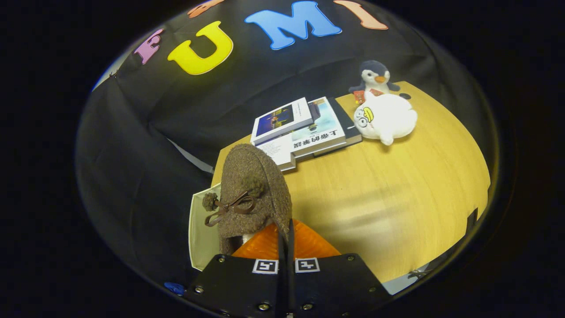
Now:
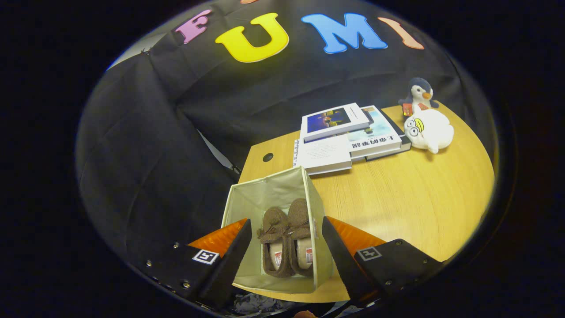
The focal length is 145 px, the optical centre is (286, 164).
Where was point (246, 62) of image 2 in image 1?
[197, 74]
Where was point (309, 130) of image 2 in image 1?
[257, 133]
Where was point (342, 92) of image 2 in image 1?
[296, 86]
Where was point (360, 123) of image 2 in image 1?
[303, 120]
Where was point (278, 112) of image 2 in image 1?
[237, 115]
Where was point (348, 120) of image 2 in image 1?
[292, 118]
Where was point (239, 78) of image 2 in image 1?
[195, 90]
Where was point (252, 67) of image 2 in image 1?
[204, 77]
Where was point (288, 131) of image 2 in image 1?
[247, 133]
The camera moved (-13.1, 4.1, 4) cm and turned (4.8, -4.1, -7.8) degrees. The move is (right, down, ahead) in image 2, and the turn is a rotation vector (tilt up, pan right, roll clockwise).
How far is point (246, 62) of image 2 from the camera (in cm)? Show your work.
In image 1: (197, 74)
Lens distortion: too large to triangulate
Depth ≈ 50.0 cm
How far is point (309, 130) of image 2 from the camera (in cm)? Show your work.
In image 1: (257, 133)
Lens distortion: too large to triangulate
Depth ≈ 48.2 cm
